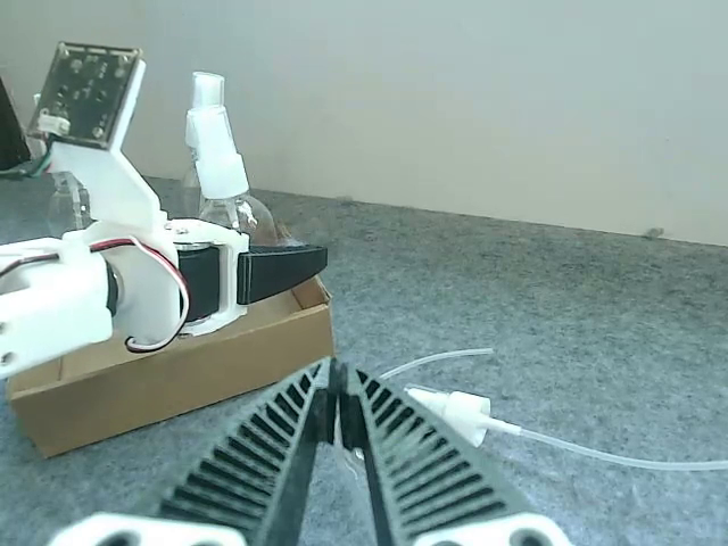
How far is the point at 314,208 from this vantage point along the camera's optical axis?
0.48 meters

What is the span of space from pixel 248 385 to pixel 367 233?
195mm

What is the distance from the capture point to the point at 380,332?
1.050 ft

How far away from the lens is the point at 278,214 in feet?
1.57

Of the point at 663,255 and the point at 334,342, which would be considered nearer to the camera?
the point at 334,342

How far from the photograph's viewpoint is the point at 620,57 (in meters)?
0.36

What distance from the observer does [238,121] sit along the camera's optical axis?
0.51m

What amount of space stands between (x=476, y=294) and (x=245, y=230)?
0.17 metres

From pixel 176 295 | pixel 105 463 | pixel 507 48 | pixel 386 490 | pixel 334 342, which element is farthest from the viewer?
pixel 507 48

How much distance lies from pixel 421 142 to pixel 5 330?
1.160ft

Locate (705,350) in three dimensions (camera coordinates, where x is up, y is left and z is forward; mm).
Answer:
(-43, -184, 289)

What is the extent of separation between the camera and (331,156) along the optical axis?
489 mm

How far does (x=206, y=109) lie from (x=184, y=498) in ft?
0.84

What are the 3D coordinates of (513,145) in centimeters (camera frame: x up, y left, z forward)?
(10.4, -11.0, 41.5)

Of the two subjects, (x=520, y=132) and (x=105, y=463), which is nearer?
(x=105, y=463)

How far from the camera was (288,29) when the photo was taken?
44.5cm

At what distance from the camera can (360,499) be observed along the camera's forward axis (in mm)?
223

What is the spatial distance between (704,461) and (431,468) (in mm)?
198

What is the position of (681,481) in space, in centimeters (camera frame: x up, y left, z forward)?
(-8.9, -13.1, 22.1)

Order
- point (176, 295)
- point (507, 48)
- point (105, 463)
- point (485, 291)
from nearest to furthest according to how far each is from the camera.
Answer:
point (176, 295) → point (105, 463) → point (485, 291) → point (507, 48)

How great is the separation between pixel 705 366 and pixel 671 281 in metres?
0.09

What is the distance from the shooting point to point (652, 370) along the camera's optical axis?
0.28 m

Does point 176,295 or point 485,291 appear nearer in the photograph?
point 176,295
